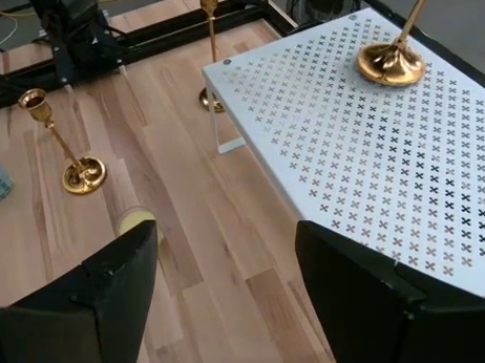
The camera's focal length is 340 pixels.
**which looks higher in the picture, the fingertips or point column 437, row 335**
the fingertips

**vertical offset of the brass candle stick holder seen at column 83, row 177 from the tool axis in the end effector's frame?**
12.5 cm down

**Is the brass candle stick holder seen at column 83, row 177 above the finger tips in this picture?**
yep

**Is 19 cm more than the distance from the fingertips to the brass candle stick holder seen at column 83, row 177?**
nope

